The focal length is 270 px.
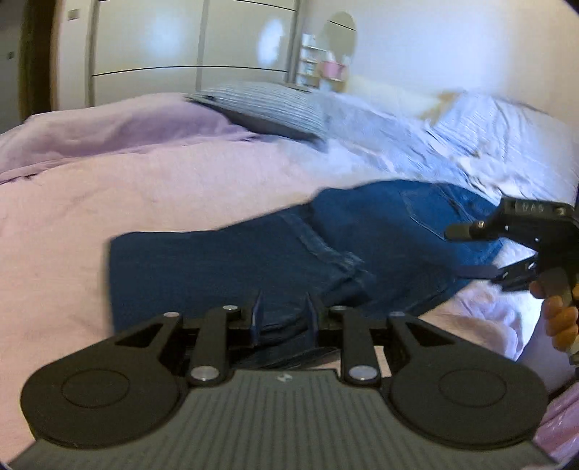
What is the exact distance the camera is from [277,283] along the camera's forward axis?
0.232 metres

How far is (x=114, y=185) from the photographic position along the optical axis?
1.313ft

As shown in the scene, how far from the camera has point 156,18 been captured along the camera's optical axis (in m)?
1.224

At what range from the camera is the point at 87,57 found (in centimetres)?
107.3

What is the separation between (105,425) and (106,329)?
172 millimetres

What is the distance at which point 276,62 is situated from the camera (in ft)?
6.179

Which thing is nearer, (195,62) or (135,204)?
(135,204)

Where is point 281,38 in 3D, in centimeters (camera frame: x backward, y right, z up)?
(-177.6, -1.4, 154.8)

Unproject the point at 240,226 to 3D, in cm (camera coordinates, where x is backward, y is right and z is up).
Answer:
(-29.3, -4.7, 0.4)

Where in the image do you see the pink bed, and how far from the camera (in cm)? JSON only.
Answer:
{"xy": [109, 195], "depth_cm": 37.5}

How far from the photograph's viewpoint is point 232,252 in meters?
0.259

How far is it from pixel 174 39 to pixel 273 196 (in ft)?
5.643

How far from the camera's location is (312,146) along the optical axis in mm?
673

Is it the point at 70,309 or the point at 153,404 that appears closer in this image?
the point at 153,404

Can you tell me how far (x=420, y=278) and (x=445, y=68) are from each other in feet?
4.308

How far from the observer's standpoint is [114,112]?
512 millimetres

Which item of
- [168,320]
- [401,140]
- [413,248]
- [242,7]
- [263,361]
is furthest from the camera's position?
[242,7]

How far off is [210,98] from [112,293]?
613mm
